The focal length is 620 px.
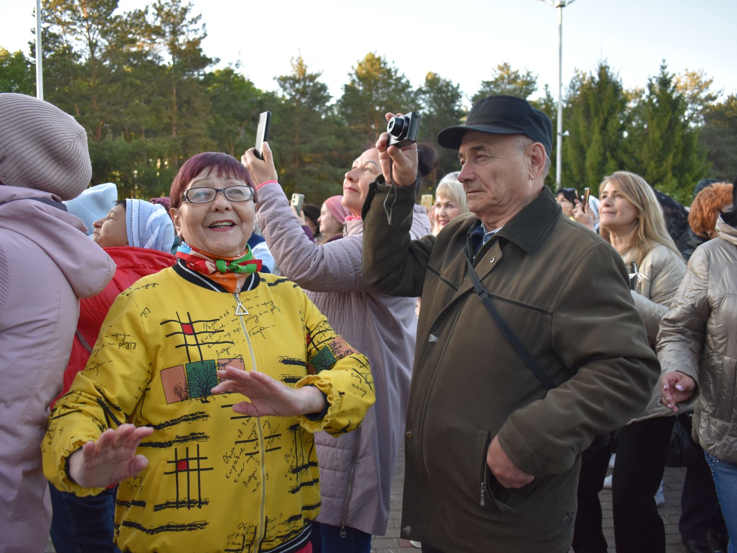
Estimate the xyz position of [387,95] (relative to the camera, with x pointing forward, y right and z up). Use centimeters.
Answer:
(4244, 129, 1231)

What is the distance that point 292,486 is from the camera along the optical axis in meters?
2.00

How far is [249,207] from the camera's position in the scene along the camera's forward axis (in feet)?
7.24

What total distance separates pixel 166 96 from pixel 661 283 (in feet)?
105

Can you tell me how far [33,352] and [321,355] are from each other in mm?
885

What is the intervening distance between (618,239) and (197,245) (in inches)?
114

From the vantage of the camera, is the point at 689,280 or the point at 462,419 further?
the point at 689,280

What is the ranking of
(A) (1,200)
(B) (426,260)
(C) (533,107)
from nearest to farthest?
(A) (1,200) → (C) (533,107) → (B) (426,260)

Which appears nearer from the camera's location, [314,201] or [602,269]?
[602,269]

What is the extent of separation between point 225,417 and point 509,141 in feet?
4.50

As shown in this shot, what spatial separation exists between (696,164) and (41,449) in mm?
38943

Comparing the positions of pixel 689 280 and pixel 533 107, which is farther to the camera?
pixel 689 280

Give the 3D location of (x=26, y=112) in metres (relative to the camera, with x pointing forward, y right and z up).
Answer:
(1.89, -1.04, 0.50)

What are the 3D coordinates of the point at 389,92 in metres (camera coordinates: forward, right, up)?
(42.78, 1.42, 12.65)

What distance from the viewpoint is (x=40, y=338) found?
1.77 meters

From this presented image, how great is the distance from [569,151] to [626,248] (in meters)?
37.4

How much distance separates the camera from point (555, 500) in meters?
2.09

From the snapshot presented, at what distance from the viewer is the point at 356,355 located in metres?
2.20

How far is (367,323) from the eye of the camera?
2.99 m

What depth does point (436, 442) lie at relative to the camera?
215cm

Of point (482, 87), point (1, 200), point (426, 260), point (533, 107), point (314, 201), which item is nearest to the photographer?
point (1, 200)

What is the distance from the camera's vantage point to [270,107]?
3618cm

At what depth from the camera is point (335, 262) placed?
9.25 feet
